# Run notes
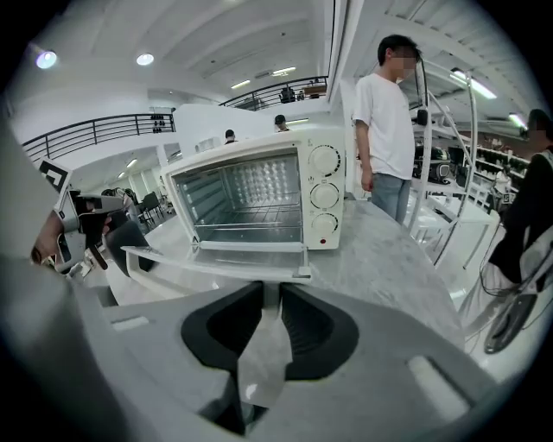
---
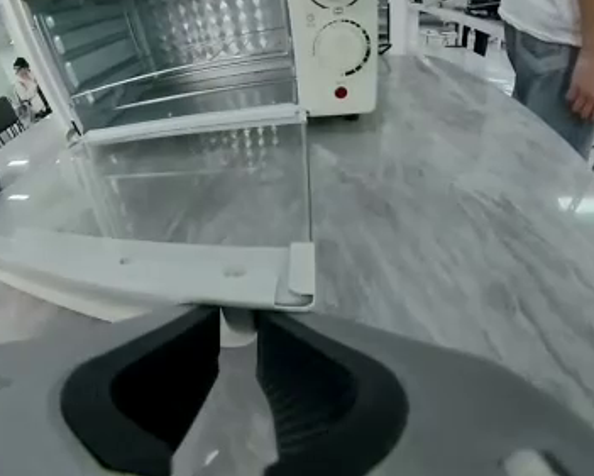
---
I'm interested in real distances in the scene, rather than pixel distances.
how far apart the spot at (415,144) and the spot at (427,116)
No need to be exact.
75 mm.

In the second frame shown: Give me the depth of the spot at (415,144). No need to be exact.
248 mm.

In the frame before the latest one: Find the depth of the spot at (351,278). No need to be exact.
231 mm.

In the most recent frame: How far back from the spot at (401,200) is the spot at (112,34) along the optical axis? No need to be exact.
69 mm.

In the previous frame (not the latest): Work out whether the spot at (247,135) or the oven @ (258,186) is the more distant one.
The spot at (247,135).

